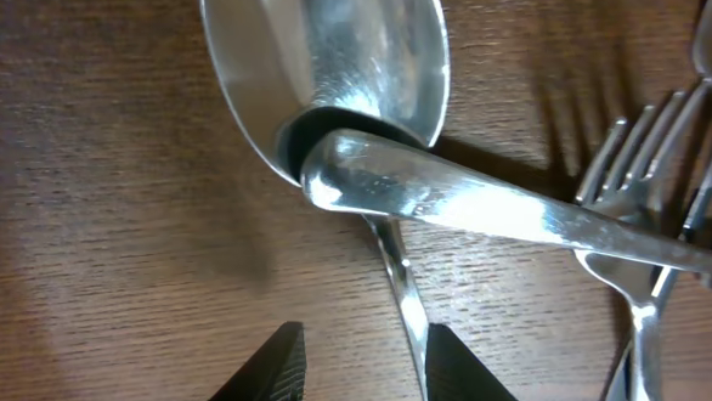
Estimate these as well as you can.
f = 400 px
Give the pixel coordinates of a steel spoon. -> (328,63)
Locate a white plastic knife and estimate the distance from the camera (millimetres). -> I'd need a view that shows the white plastic knife, and this one doesn't.
